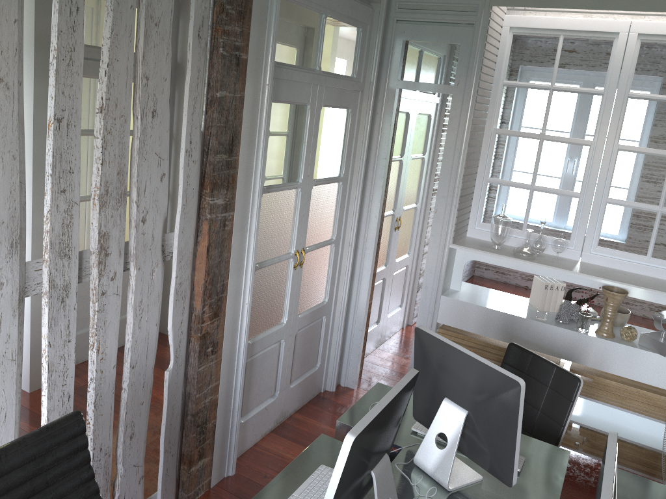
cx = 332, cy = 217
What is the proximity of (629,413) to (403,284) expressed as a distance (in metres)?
2.10

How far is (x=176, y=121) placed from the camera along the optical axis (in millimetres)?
4328

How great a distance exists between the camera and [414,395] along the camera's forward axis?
2.28m

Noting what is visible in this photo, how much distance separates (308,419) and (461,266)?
4.63 ft

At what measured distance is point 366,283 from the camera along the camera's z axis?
3990mm

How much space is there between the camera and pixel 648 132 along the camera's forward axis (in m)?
3.39

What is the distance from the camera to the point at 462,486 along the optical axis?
6.70 feet

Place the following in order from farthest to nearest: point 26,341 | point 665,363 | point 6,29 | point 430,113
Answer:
1. point 430,113
2. point 26,341
3. point 665,363
4. point 6,29

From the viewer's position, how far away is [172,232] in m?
2.41

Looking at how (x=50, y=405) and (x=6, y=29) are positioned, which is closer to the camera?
(x=6, y=29)

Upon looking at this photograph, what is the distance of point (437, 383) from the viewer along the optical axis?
212 cm

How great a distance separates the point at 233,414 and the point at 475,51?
2.48 m

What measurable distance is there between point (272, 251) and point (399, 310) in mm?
2363

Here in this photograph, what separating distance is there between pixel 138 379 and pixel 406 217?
119 inches

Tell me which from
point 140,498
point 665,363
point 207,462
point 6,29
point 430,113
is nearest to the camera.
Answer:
point 6,29

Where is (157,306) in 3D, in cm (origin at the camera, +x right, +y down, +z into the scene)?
(-73, 37, 239)

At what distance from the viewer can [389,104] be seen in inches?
148

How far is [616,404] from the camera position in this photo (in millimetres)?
3326

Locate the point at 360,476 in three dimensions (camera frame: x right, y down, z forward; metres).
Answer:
(0.07, 0.70, 1.55)

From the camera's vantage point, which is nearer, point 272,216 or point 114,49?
point 114,49

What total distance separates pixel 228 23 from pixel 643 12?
246 centimetres

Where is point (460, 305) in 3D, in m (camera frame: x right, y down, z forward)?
(0.82, 0.56, 3.70)

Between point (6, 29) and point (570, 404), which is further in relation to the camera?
point (570, 404)
